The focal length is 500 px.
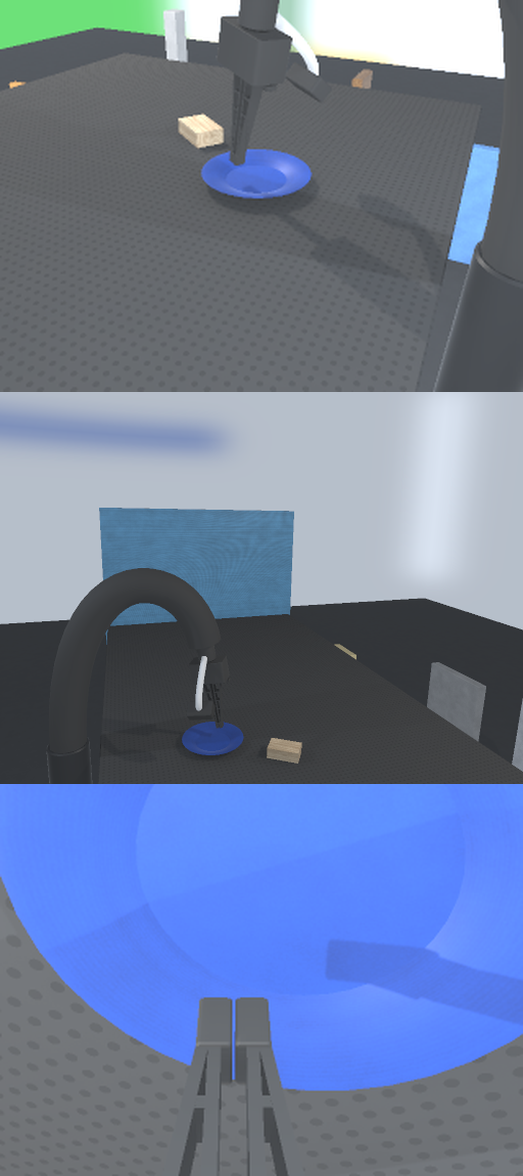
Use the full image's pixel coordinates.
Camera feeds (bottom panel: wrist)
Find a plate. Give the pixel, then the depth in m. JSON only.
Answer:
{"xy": [323, 835], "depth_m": 0.116}

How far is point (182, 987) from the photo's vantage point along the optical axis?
0.151m

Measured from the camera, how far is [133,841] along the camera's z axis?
123 mm

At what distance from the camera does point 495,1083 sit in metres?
0.176

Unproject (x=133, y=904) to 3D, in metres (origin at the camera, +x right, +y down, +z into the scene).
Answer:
(-0.035, -0.021, 0.135)

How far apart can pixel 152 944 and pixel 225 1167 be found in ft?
0.461

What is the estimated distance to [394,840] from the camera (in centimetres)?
11.5

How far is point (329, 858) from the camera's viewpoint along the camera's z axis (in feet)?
0.396

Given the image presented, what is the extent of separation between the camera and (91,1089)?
213 mm

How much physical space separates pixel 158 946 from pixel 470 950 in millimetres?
84

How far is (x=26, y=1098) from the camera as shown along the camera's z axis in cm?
22.5

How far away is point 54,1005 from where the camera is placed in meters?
0.178

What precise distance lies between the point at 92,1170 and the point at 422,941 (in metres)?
0.215

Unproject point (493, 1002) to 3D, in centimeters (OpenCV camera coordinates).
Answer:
(6.1, 0.6, 13.4)
